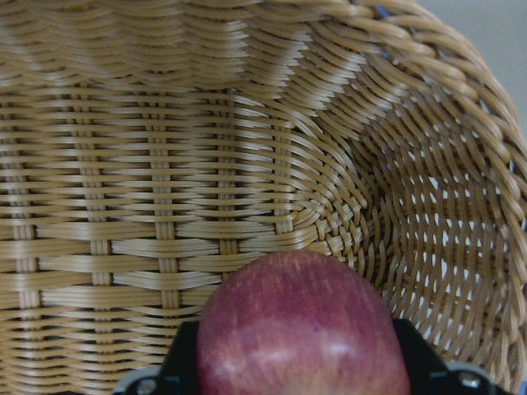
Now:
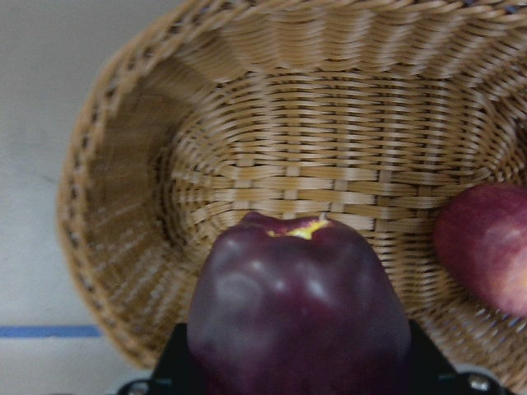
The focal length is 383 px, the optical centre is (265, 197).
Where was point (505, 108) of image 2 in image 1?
[328, 125]
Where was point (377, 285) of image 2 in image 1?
out of view
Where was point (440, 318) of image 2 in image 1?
out of view
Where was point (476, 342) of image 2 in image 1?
out of view
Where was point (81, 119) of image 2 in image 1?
out of view
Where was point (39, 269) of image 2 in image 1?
out of view
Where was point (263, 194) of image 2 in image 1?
out of view
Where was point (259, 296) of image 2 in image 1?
out of view
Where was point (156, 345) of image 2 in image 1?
out of view
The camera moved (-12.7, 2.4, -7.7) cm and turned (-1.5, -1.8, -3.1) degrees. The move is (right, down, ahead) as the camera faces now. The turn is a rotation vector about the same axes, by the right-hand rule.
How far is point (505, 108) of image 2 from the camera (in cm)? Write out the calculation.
Same point in image 1: (328, 125)
Lens distortion: small
Corrected for the turn = (328, 125) rotated by (1.5, 1.8, 3.1) degrees = (345, 118)
Parallax in x = 345 - 505 = -160 px
Pixels from centre = 345 - 265 = 80 px
Depth = (focal length · move right - pixels from centre · move ahead) / parallax = (383 · (-12.7) - 80 · (-7.7)) / (-160) = (-4864.1 - (-616)) / (-160) = -4248.1 / (-160) = 26.6 cm
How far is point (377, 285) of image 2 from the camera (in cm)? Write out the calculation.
Same point in image 1: out of view, so can't triangulate
Estimated depth ≈ 13.8 cm
